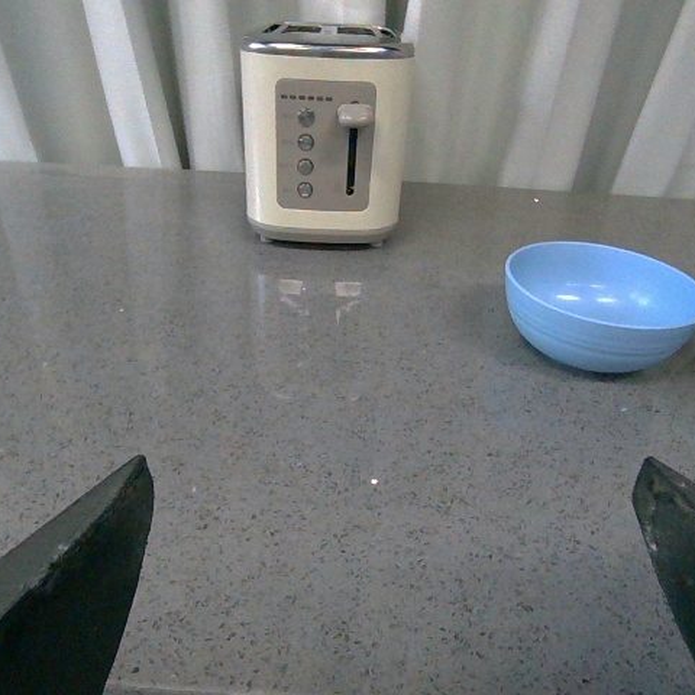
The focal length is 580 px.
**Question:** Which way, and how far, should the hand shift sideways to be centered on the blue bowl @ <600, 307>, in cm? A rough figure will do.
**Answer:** 21 cm to the right, more or less.

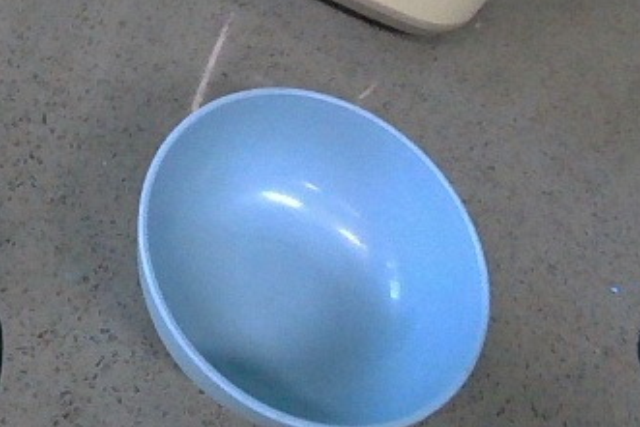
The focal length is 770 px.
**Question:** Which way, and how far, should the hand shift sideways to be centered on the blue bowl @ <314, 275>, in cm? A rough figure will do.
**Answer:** 2 cm to the right, more or less.

